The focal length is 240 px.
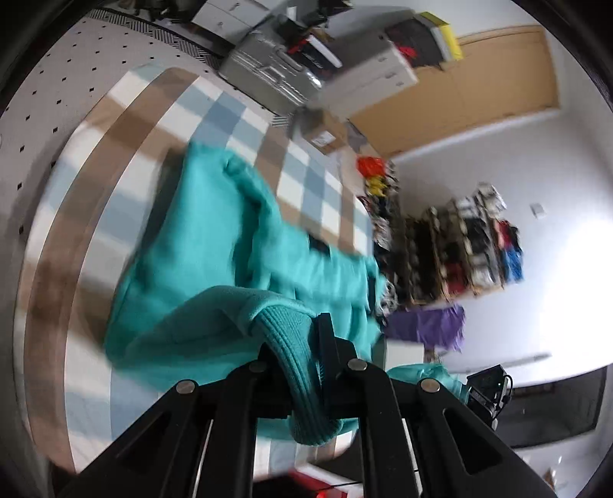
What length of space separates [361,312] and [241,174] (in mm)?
313

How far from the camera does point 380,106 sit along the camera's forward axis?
61.82 inches

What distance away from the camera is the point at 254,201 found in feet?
0.994

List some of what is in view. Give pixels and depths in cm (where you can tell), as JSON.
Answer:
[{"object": "dotted floor mat", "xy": [77, 69]}, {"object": "grey case", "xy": [268, 72], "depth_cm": 72.9}]

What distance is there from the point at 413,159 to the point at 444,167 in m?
0.321

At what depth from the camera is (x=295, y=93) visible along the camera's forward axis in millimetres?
855

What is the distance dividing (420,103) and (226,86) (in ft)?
5.179

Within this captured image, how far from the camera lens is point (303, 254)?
0.345 m

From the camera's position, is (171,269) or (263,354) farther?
(171,269)

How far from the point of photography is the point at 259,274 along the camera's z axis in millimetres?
283

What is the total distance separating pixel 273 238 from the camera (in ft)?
0.985

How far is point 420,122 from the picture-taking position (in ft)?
5.496

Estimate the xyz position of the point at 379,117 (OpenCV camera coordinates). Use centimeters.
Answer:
(61.7, -123.9, 168.7)

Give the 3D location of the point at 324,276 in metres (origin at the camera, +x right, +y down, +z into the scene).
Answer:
(0.026, 0.023, 0.372)

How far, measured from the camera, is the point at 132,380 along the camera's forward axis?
0.544 feet

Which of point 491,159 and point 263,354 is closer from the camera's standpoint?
point 263,354

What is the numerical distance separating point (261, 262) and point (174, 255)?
4.28 inches

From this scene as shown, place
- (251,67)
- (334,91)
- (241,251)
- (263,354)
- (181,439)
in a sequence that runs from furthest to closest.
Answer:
(334,91) → (251,67) → (241,251) → (263,354) → (181,439)
